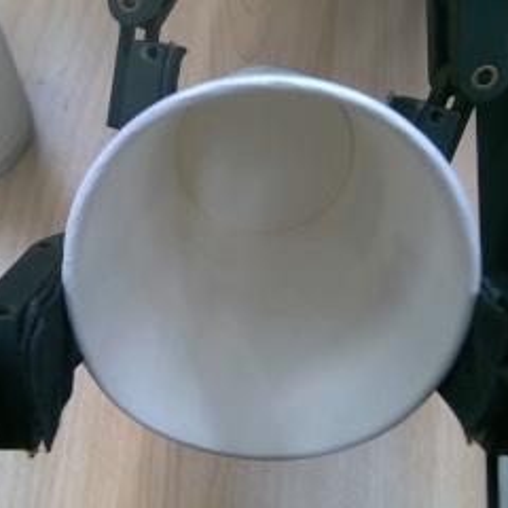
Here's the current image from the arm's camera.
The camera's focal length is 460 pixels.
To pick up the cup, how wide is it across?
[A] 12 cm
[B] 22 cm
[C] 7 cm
C
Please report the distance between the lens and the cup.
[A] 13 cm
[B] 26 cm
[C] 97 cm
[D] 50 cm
A
